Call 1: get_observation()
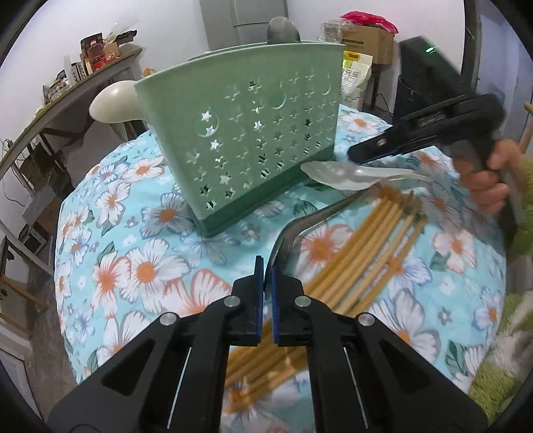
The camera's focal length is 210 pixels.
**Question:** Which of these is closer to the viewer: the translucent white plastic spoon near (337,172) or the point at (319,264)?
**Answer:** the point at (319,264)

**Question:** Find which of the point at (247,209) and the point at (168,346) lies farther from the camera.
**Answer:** the point at (247,209)

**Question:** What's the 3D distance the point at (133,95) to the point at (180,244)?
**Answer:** approximately 5.2 inches

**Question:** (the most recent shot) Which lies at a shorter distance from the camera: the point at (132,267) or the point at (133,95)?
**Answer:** the point at (133,95)

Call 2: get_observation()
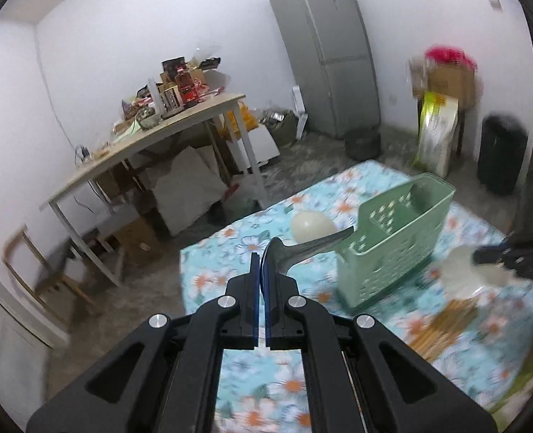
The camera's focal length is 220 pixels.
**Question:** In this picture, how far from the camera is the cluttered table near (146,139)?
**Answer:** approximately 31.0 inches

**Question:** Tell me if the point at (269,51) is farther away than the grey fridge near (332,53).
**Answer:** yep

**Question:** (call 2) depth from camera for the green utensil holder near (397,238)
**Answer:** approximately 7.9 inches

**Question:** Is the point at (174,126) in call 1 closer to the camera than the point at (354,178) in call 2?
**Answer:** yep

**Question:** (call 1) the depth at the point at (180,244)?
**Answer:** approximately 6.5 inches

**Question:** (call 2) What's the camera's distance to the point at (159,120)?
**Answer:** approximately 38.6 inches

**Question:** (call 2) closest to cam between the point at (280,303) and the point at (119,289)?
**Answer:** the point at (280,303)

